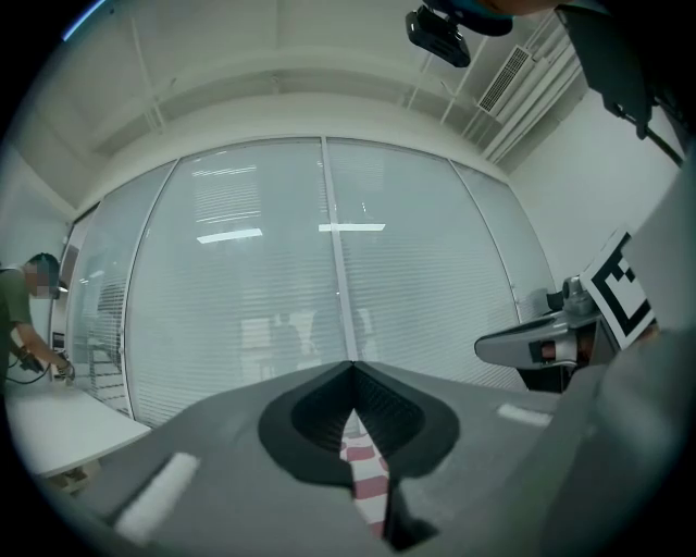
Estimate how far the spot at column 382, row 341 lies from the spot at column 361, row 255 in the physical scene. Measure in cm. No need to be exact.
35cm
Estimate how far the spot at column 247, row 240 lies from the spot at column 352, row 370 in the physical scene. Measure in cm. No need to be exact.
68cm
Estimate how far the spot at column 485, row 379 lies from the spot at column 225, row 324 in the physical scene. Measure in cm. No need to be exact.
115cm
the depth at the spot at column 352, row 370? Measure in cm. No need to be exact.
10cm
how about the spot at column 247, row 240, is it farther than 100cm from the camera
no
